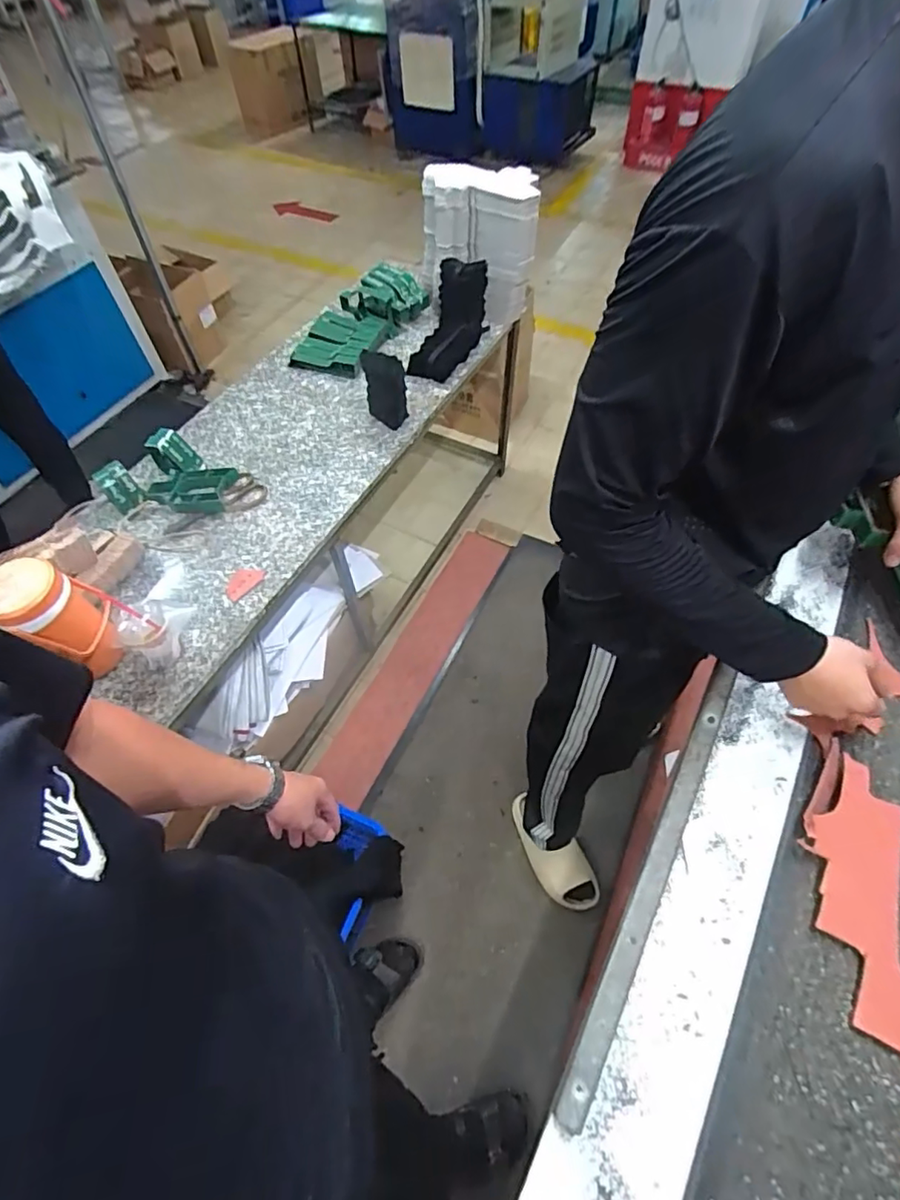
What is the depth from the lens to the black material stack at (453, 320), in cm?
154.3
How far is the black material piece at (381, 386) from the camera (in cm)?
137.9
